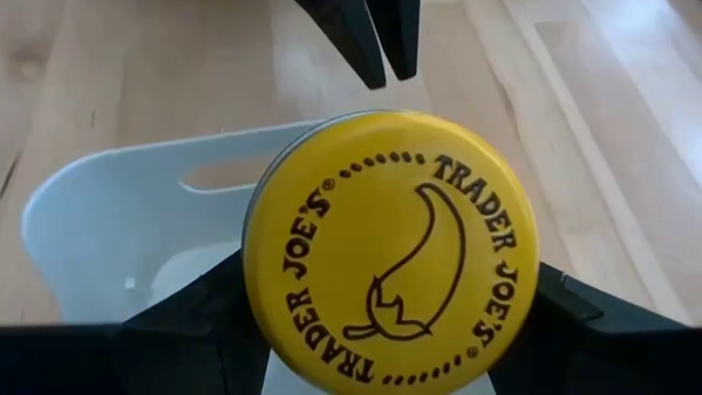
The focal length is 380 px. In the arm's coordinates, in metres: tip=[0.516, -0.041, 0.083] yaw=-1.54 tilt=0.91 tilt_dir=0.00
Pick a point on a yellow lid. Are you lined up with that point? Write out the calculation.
Yellow lid: at (392, 249)
Where the gripper would land if lowered straight down: (361, 245)
Offset right in the image ≈ -0.001 m
Offset up in the image ≈ -0.017 m
Image right, in the arm's axes = (cos(yaw), sin(yaw)) = (cos(-1.54), sin(-1.54)) = (0.031, -1.000)
Image up, in the arm's axes = (-sin(yaw), cos(yaw)) = (1.000, 0.031)
Move = offset right * image right + offset up * image up = -0.001 * (0.031, -1.000) + (-0.017) * (1.000, 0.031) = (-0.017, 0.000) m
Target = tip + move = (0.516, -0.041) + (-0.017, 0.000) = (0.499, -0.041) m
Distance to move = sqrt((-0.017)^2 + 0.000^2) = 0.017 m
Lined up (within 0.02 m)? 0.017 < 0.02, so yes
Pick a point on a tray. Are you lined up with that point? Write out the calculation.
Tray: at (81, 225)
Where the gripper would land if lowered straight down: (361, 245)
Offset right in the image ≈ -0.090 m
Offset up in the image ≈ 0.010 m
Image right, in the arm's axes = (cos(yaw), sin(yaw)) = (cos(-1.54), sin(-1.54)) = (0.031, -1.000)
Image up, in the arm's axes = (-sin(yaw), cos(yaw)) = (1.000, 0.031)
Move = offset right * image right + offset up * image up = -0.090 * (0.031, -1.000) + 0.010 * (1.000, 0.031) = (0.007, 0.090) m
Target = tip + move = (0.516, -0.041) + (0.007, 0.090) = (0.523, 0.049) m
Distance to move = sqrt(0.007^2 + 0.090^2) = 0.090 m
Lined up (within 0.02 m)? 0.090 >= 0.02, so no
